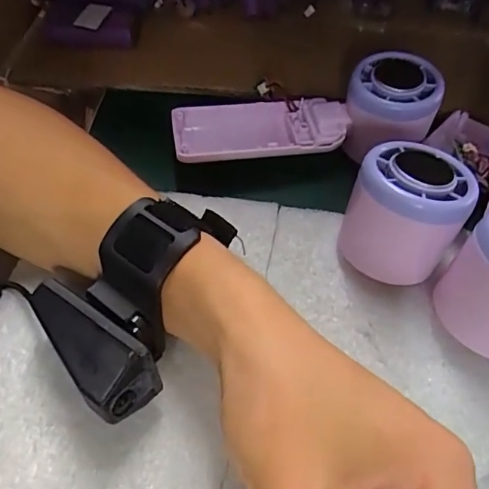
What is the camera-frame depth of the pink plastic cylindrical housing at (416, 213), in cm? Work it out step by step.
Opposite edges: (432, 147), (378, 281)
Actual size across the line of sight: about 7.5 cm
Size in pixels = sqrt((432 - 378)^2 + (281 - 147)^2) = 144 px
Focal length: about 480 px
Distance = focal length * actual size / size in pixels = 480 * 7.5 / 144 = 25.0 cm
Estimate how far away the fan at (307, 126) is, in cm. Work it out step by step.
Opposite edges: (177, 158), (445, 84)
Actual size across the line of sight: about 17.7 cm
Size in pixels = sqrt((445 - 177)^2 + (158 - 84)^2) = 278 px
Distance = focal length * actual size / size in pixels = 480 * 17.7 / 278 = 30.6 cm
